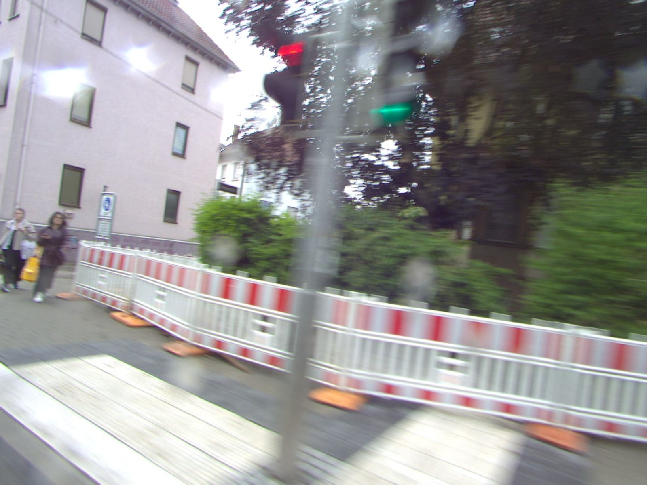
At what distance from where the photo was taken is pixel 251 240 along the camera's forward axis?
26.3 feet

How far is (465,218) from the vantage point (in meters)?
7.14

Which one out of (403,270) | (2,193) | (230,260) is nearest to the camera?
(403,270)

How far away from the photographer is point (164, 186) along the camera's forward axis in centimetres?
1969

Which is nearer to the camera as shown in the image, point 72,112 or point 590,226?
point 590,226

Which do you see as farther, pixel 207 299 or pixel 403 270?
pixel 403 270

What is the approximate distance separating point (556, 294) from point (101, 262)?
7.31m

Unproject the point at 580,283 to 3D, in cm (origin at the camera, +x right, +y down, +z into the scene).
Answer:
(297, 46, 446)

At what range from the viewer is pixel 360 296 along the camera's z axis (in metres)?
6.23

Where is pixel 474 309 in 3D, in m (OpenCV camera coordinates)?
(2.06, 0.88, 5.33)

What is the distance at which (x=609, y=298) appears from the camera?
4339 mm

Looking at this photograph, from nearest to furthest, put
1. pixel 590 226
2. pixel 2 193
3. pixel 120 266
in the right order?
pixel 590 226 < pixel 120 266 < pixel 2 193

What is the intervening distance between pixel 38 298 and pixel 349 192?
7.65m

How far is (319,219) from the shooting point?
2534 millimetres

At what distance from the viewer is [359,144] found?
8.24 ft

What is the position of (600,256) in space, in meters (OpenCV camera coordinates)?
(3.02, 0.14, 4.19)

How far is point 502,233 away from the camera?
35.1 feet

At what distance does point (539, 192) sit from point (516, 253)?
2143 millimetres

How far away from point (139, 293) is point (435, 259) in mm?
4667

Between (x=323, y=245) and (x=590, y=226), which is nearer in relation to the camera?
(x=323, y=245)

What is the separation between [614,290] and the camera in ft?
14.2

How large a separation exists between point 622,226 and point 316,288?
4.09 metres

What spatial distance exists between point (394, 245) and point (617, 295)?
2802mm
